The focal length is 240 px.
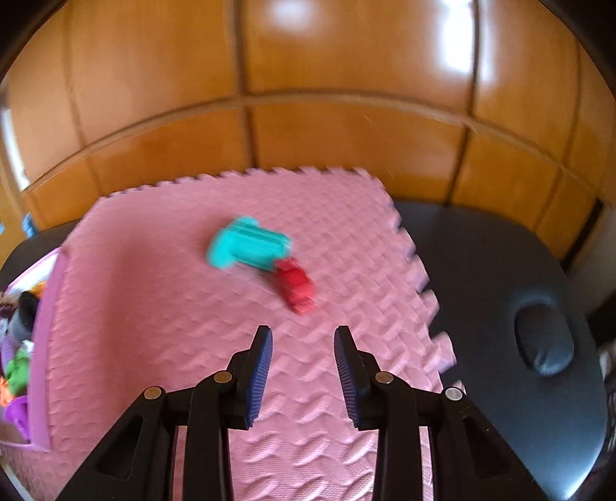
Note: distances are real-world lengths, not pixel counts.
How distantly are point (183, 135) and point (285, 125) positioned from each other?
0.589 ft

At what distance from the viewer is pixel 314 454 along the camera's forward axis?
120 millimetres

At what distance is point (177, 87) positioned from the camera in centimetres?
25.8

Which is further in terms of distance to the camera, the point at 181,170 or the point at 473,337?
the point at 181,170

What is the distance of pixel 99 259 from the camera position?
0.799 feet

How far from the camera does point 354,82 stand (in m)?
0.271

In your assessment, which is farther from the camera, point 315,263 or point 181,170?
point 181,170

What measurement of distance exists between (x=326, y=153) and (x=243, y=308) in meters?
0.296

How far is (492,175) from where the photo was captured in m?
0.348

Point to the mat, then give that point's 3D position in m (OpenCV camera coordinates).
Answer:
(154, 308), at (-0.146, 0.039, 0.197)

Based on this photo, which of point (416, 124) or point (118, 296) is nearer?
point (118, 296)

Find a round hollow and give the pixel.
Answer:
(544, 343)

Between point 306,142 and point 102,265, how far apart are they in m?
0.363

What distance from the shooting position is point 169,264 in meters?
0.236

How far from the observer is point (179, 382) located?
152mm

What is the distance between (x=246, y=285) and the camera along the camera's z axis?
217mm

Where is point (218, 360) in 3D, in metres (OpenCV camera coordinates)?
(-0.066, 0.072, 0.167)

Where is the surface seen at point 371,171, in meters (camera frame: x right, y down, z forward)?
(0.121, -0.173, 0.385)

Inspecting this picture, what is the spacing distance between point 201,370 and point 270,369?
55 millimetres
